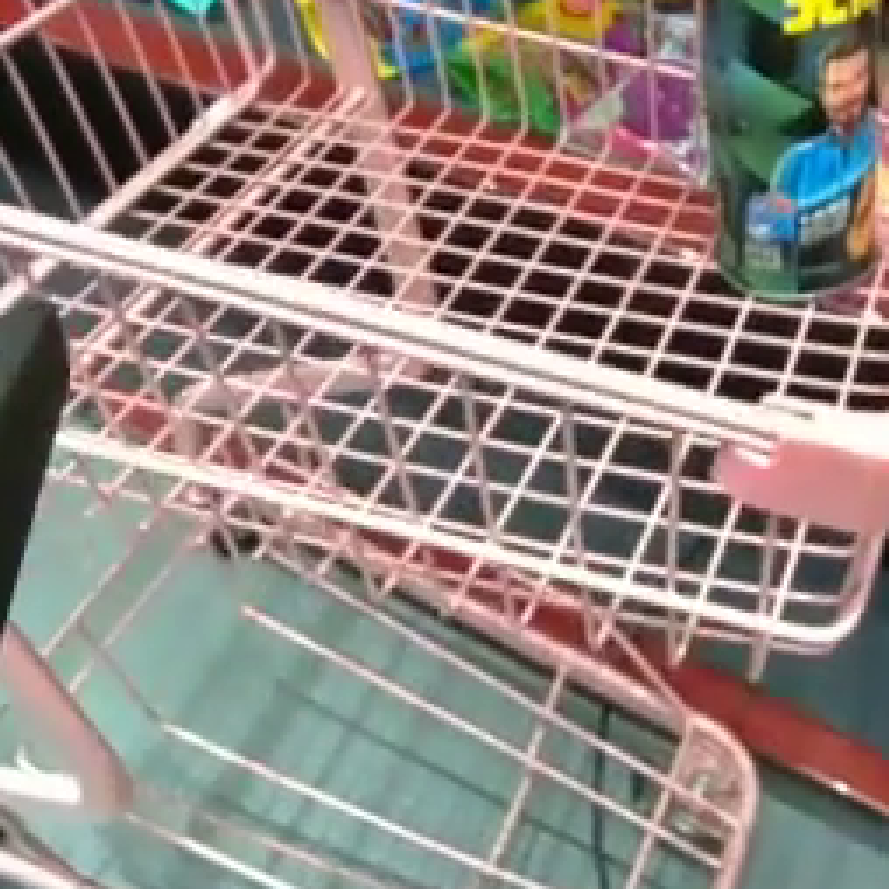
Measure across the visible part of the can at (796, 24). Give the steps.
True size ≈ 6.0 cm
Opposite edges: (705, 24), (876, 24)
Size in the image = 876 - 705 = 171 px
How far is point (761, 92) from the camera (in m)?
0.418
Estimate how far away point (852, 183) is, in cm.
44.1
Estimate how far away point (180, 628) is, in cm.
106.9
